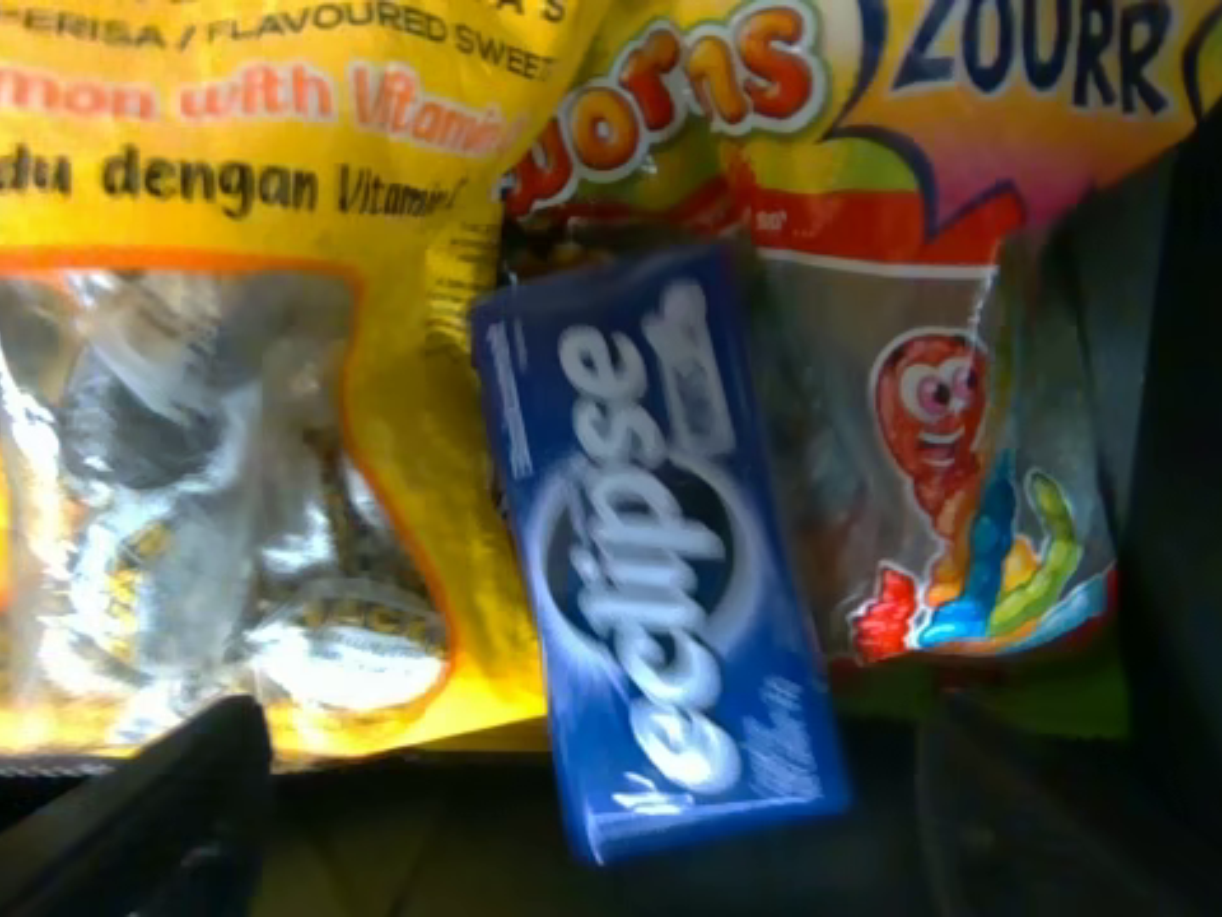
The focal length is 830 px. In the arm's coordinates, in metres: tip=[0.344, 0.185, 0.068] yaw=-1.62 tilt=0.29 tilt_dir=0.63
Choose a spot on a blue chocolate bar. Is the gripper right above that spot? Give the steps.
Blue chocolate bar: pixel (693, 729)
Going straight down, the gripper lands at: (601, 695)
Offset right in the image: about 0.012 m
Offset up in the image: about -0.003 m
Image right, in the arm's axes = (cos(yaw), sin(yaw)) = (cos(-1.62), sin(-1.62)) = (-0.049, -0.999)
Image up, in the arm's axes = (-sin(yaw), cos(yaw)) = (0.999, -0.049)
Move = offset right * image right + offset up * image up = 0.012 * (-0.049, -0.999) + (-0.003) * (0.999, -0.049) = (-0.004, -0.012) m
Goal = tip + move = (0.344, 0.185) + (-0.004, -0.012) = (0.340, 0.173) m
Length of the move = sqrt((-0.004)^2 + (-0.012)^2) = 0.013 m
Lined up (within 0.02 m)? 0.013 < 0.02, so yes
